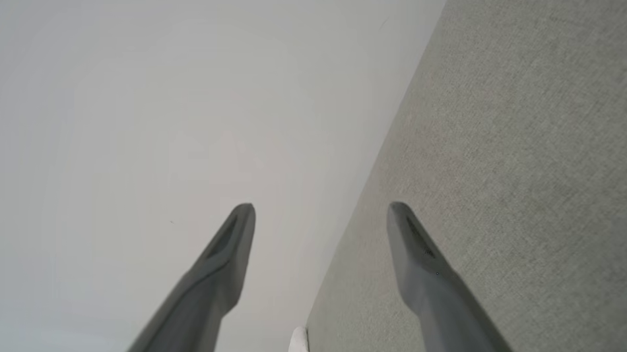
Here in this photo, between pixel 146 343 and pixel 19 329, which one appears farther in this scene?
pixel 19 329

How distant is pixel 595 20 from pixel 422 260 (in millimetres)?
174

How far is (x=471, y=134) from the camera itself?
0.243 metres

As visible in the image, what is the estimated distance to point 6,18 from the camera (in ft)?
1.487

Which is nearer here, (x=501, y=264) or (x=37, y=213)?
(x=501, y=264)

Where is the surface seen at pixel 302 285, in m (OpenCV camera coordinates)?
(-0.026, 0.265, 0.812)

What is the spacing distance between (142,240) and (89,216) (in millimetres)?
114

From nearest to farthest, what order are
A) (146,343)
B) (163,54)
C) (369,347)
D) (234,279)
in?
(146,343)
(234,279)
(369,347)
(163,54)

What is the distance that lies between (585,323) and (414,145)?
214 millimetres

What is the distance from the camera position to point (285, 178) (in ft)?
2.154

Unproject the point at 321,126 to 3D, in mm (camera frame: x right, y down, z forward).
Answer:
(14, -92, 602)

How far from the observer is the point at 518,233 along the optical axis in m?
0.190

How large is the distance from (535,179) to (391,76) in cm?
41.0

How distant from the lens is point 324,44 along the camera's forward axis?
52.6 centimetres

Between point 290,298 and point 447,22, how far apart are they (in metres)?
0.708

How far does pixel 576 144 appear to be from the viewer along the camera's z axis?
0.534ft

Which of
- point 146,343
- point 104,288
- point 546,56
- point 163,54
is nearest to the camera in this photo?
point 146,343

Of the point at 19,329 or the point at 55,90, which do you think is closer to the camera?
the point at 55,90

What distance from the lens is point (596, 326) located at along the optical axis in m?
0.146

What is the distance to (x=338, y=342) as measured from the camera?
475mm

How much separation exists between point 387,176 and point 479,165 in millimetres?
173

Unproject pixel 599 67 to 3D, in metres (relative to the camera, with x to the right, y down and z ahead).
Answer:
(0.141, -0.053, 0.155)

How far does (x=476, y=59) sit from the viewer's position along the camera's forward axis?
25.4 centimetres
